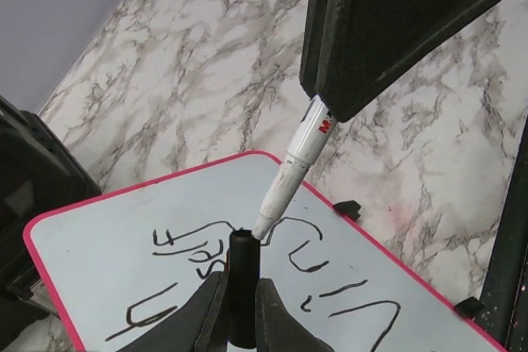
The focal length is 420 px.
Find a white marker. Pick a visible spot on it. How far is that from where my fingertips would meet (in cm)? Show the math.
Where the fingertips would meet: pixel (238, 289), depth ≈ 14.9 cm
White marker: pixel (316, 126), depth ≈ 12.1 cm
Ahead = object depth − fingertip depth = 12.1 − 14.9 = -2.8 cm
Right of the fingertips ≈ 2.4 cm
Down from the fingertips ≈ -5.1 cm
Distance = √(ahead² + right² + down²) = √((-2.8)² + 2.4² + (-5.1)²) = 6.3 cm
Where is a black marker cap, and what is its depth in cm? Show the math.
Position in the image: (245, 248)
Edge pixels: (241, 347), (245, 230)
Span in pixels = √((245 − 241)² + (347 − 230)²) = 117 px
True span ≈ 4.2 cm
Depth = focal length × true span / span in pixels = 420 × 4.2 / 117 = 15.1 cm
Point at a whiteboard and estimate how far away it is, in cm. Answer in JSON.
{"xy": [120, 257], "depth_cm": 35.4}
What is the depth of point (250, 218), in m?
0.409
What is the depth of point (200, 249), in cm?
37.2
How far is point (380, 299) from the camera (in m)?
0.355
